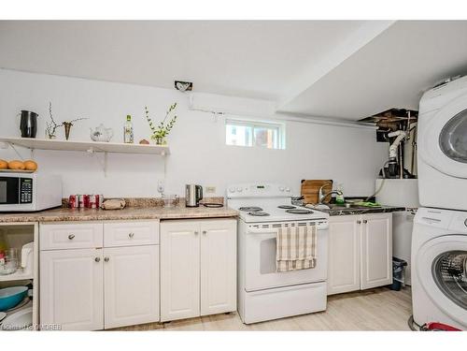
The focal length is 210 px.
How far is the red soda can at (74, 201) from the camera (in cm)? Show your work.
Edges: (73, 194), (73, 208)
Physical size ≈ 13.5 cm
Size in pixels = 208 − 194 = 14 px
Distance = focal length × physical size / size in pixels = 210 × 13.5 / 14 = 202.5 cm
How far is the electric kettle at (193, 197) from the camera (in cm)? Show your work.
Edges: (193, 184), (193, 207)
Physical size ≈ 23.8 cm
Size in pixels = 207 − 184 = 23 px
Distance = focal length × physical size / size in pixels = 210 × 23.8 / 23 = 217.3 cm
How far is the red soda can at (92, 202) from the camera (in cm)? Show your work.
Edges: (92, 194), (92, 208)
Physical size ≈ 13.6 cm
Size in pixels = 208 − 194 = 14 px
Distance = focal length × physical size / size in pixels = 210 × 13.6 / 14 = 204.0 cm
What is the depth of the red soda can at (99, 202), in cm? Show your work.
Edges: (99, 194), (100, 208)
Physical size ≈ 14.2 cm
Size in pixels = √((100 − 99)² + (208 − 194)²) = 14 px
Distance = focal length × physical size / size in pixels = 210 × 14.2 / 14 = 213.0 cm
